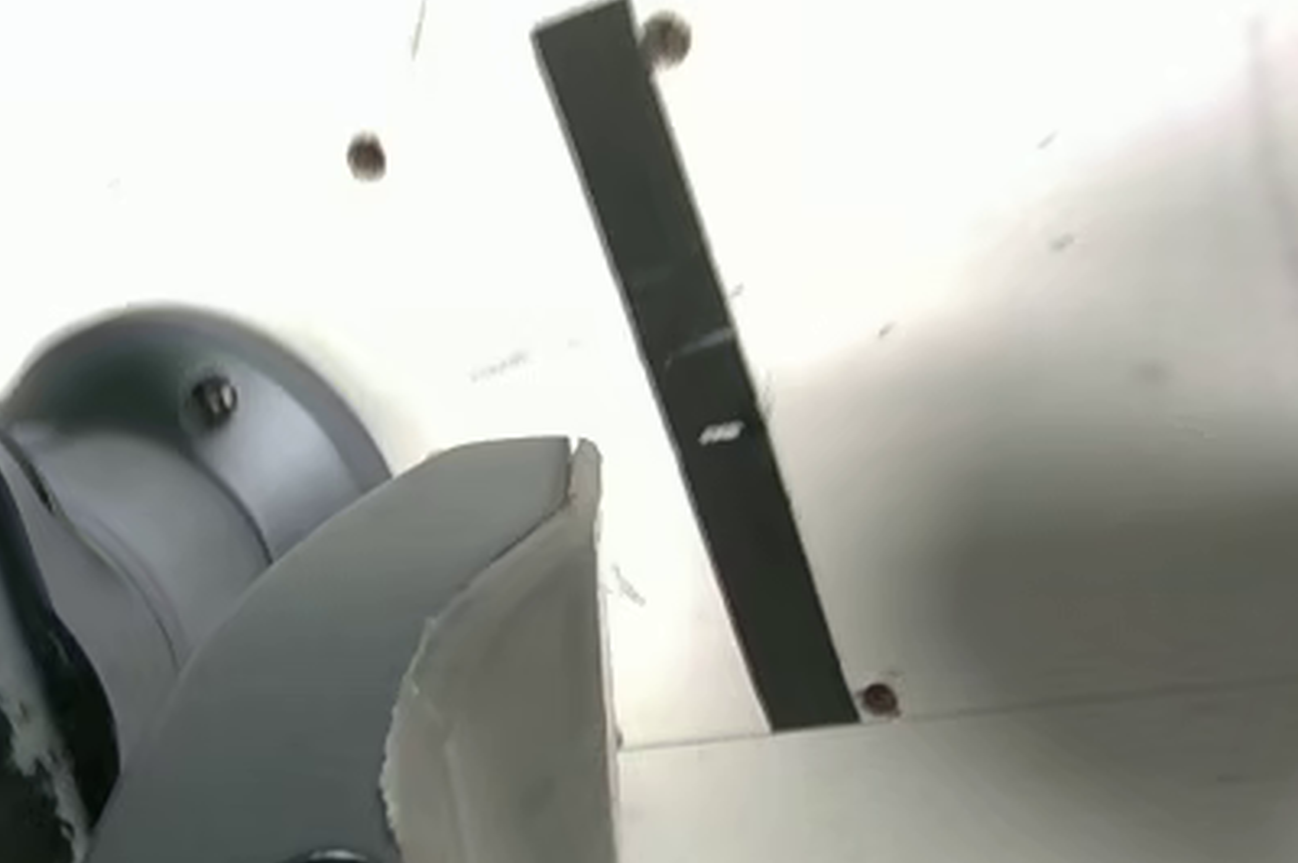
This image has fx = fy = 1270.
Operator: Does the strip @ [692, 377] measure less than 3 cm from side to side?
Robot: Yep
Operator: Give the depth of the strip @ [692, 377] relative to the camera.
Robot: 9.6 in
